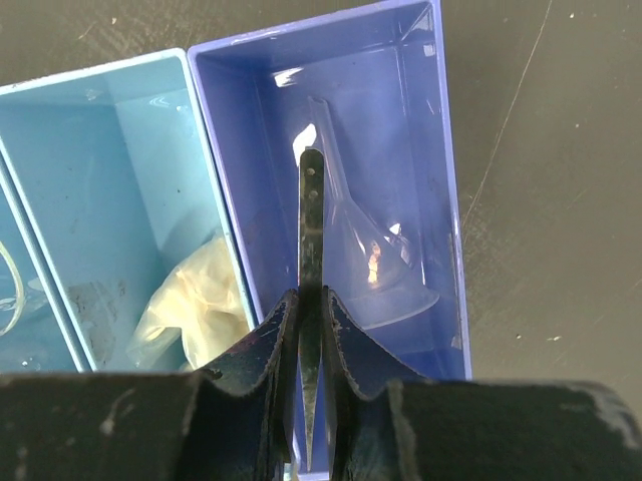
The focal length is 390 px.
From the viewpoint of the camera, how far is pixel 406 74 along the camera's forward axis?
16.9 centimetres

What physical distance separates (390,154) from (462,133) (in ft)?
0.114

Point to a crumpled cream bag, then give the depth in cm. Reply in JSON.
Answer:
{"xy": [196, 306], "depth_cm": 17.8}

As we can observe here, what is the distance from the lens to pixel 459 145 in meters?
0.185

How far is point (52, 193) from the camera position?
0.150 metres

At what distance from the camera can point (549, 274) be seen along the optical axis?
202 millimetres

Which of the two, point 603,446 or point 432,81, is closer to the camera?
point 603,446

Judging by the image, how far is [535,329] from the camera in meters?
0.213

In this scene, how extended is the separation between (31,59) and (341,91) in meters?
0.153

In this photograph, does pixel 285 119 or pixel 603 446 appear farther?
pixel 285 119

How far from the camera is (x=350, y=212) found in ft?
0.653

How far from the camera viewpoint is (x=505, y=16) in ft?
0.545

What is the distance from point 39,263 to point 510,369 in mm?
235

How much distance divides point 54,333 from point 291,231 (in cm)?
12.4

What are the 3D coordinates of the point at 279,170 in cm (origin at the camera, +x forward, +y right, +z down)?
(19.5, -2.1, -3.6)

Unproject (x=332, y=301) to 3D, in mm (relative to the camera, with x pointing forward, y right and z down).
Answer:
(128, 4, 19)

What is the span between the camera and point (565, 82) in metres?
0.172

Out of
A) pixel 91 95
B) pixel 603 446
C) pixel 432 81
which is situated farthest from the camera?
pixel 91 95

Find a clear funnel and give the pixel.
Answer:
(376, 256)

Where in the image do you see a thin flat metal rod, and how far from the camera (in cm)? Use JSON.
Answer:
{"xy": [313, 215], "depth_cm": 13.0}
